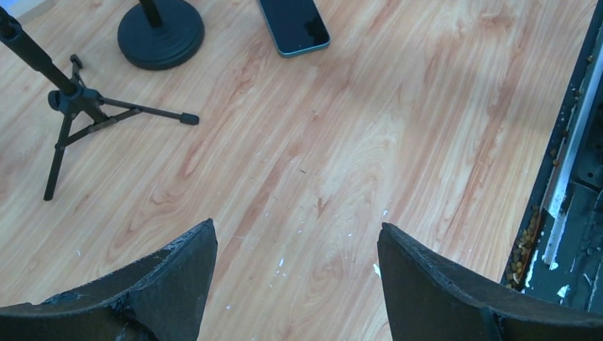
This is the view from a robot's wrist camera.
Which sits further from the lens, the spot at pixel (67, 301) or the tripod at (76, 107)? The tripod at (76, 107) is further.
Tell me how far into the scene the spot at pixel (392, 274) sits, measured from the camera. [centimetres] I'd say 12.5 cm.
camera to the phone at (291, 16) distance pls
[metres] Somewhere near 0.494 m.
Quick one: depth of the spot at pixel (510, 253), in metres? Approximately 0.385 m.
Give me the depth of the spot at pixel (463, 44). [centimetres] I'd estimate 48.6 cm.
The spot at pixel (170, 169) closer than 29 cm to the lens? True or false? False
